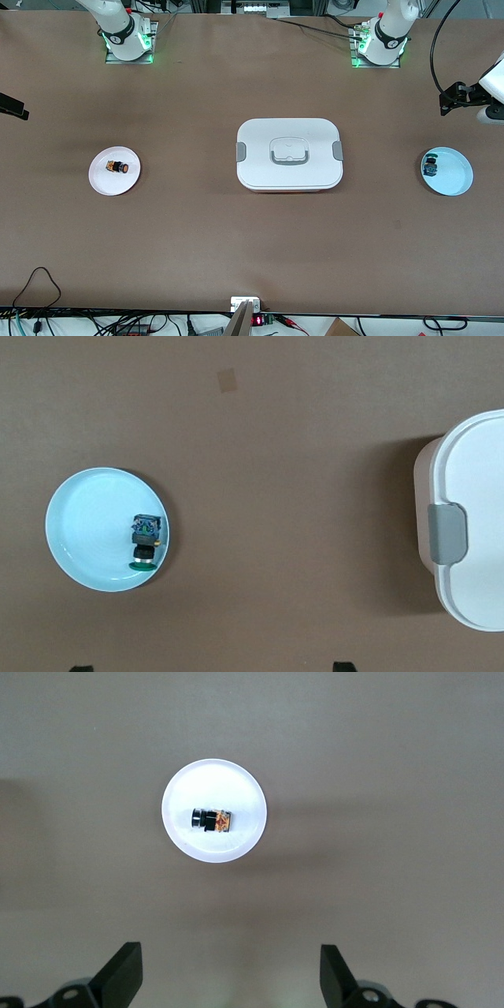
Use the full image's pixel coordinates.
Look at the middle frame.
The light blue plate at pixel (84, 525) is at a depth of 60 cm.
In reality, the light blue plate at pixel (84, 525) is 19 cm wide.
